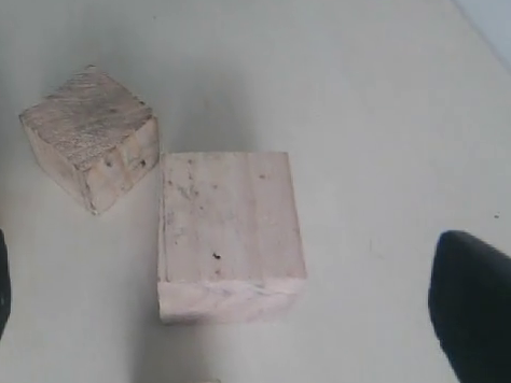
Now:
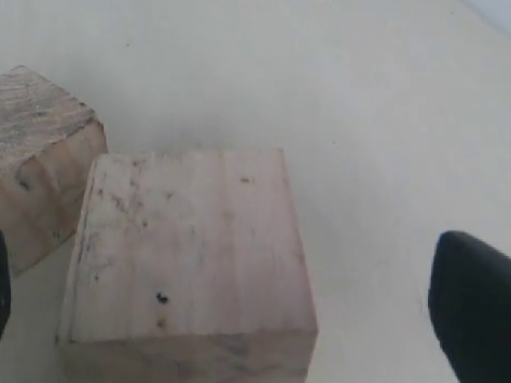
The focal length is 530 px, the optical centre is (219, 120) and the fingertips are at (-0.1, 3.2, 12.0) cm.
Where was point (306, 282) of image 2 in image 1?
[300, 248]
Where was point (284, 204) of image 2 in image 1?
[287, 195]
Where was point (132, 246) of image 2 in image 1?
[195, 222]
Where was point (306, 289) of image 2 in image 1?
[300, 253]
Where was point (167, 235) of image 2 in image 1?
[215, 215]
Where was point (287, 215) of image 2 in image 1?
[289, 203]
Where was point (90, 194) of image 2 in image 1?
[163, 183]
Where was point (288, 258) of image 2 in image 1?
[290, 232]
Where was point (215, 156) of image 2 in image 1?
[242, 157]
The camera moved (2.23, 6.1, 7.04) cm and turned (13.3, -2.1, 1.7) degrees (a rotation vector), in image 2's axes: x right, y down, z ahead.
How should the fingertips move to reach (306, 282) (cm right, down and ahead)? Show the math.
Match in image 1: (300, 248)
Lens distortion: small
Without the rotation = (300, 248) rotated by (-13.3, 2.1, -1.7) degrees = (334, 387)
Parallax in y = 387 - 282 = 105 px
Pixels from centre = 387 - 120 = 267 px
Depth = (focal length × move down - pixels from centre × move ahead) / parallax = (530 × 6.1 - 267 × 7.04) / 105 = (3233 - 1879.68) / 105 = 1353.32 / 105 = 12.9 cm
Right of the camera = (x - centre x) × depth / focal length = (306 - 219) × 12.9 / 530 = 2.1 cm
Down from the camera = (y - centre y) × depth / focal length = (282 - 120) × 12.9 / 530 = 3.9 cm
Offset = (right, down, depth) - fingertips = (2.1, 3.9, 12.9) - (-0.1, 3.2, 12.0) = (2.2, 0.7, 0.9) cm
Between the fingers? maybe
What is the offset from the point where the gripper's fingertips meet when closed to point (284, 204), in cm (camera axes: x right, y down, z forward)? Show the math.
Match in image 1: (287, 195)
Lens distortion: small
Without the rotation = (287, 195) rotated by (-13.3, 2.1, -1.7) degrees = (316, 325)
Parallax in y = 325 - 204 = 121 px
Pixels from centre = 325 - 120 = 205 px
Depth = (focal length × move down - pixels from centre × move ahead) / parallax = (530 × 6.1 - 205 × 7.04) / 121 = (3233 - 1443.2) / 121 = 1789.8 / 121 = 14.8 cm
Right of the camera = (x - centre x) × depth / focal length = (284 - 219) × 14.8 / 530 = 1.8 cm
Down from the camera = (y - centre y) × depth / focal length = (204 - 120) × 14.8 / 530 = 2.3 cm
Offset = (right, down, depth) - fingertips = (1.8, 2.3, 14.8) - (-0.1, 3.2, 12.0) = (1.9, -0.9, 2.8) cm
Between the fingers? no
